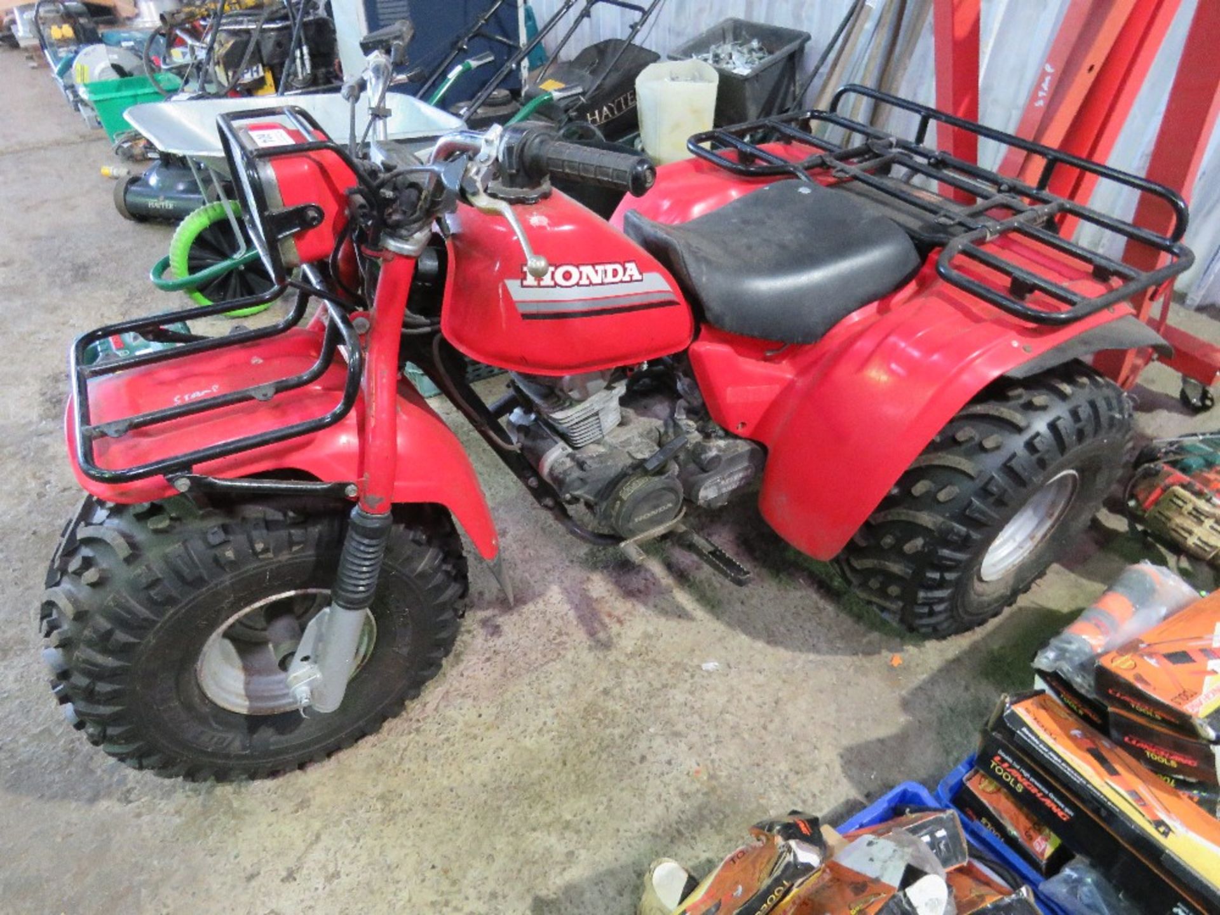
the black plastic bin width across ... 0.34 metres
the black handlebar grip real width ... 0.04 metres
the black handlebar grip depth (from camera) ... 1.01 metres
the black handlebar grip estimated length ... 0.14 metres
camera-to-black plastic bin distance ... 2.58 metres
